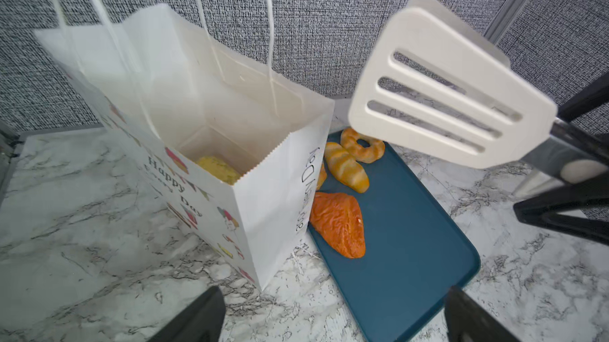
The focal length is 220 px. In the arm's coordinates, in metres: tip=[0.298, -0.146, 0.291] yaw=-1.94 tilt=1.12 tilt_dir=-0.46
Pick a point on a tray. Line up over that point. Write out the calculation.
Tray: pixel (420, 258)
Spot straight below the gripper: (293, 337)
Offset right in the picture ~ 0.217 m
Offset up in the picture ~ 0.109 m
Picture right, in the arm's axes = (cos(yaw), sin(yaw)) = (cos(-1.94), sin(-1.94)) = (-0.361, -0.933)
Picture up, in the arm's axes = (-sin(yaw), cos(yaw)) = (0.933, -0.361)
Move = offset right * picture right + offset up * picture up = 0.217 * (-0.361, -0.933) + 0.109 * (0.933, -0.361) = (0.023, -0.242) m
Target = tip + move = (0.298, -0.146) + (0.023, -0.242) = (0.321, -0.388) m
Length of the move = sqrt(0.023**2 + (-0.242)**2) = 0.243 m
Lined up to begin with (within 0.02 m)? 0.243 >= 0.02, so no
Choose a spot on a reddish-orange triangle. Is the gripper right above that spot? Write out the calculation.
Reddish-orange triangle: pixel (337, 217)
Spot straight below the gripper: (293, 337)
Offset right in the picture ~ 0.056 m
Offset up in the picture ~ 0.151 m
Picture right, in the arm's axes = (cos(yaw), sin(yaw)) = (cos(-1.94), sin(-1.94)) = (-0.361, -0.933)
Picture up, in the arm's axes = (-sin(yaw), cos(yaw)) = (0.933, -0.361)
Move = offset right * picture right + offset up * picture up = 0.056 * (-0.361, -0.933) + 0.151 * (0.933, -0.361) = (0.121, -0.107) m
Target = tip + move = (0.298, -0.146) + (0.121, -0.107) = (0.419, -0.253) m
Length of the move = sqrt(0.121**2 + (-0.107)**2) = 0.162 m
Lined up (within 0.02 m)? 0.162 >= 0.02, so no
